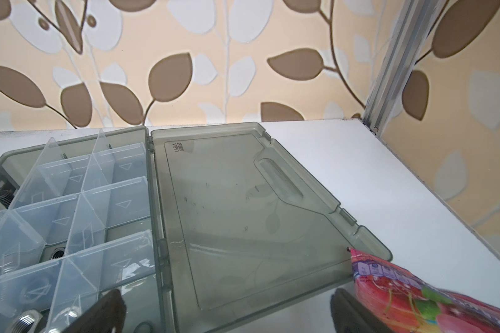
(1) Q: fingertip offset to the silver nut @ (20, 332) in gripper frame (mm)?
Solution: 167 to the left, 91 down, 40 forward
